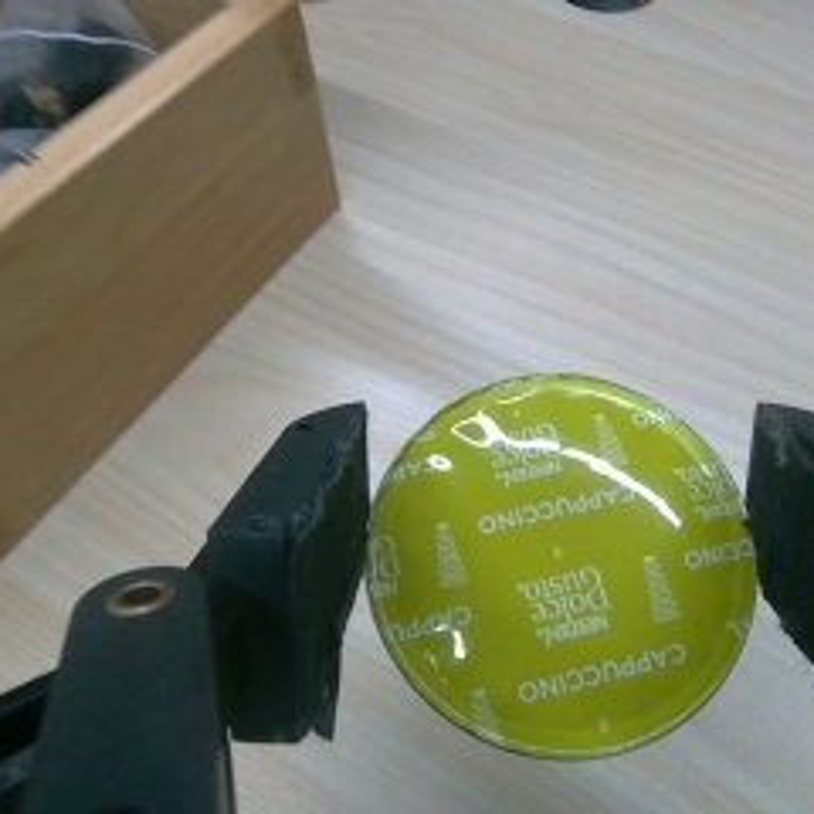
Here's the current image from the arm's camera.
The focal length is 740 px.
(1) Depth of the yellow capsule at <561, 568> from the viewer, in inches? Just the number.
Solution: 3.1
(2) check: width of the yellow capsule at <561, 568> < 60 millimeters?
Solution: yes
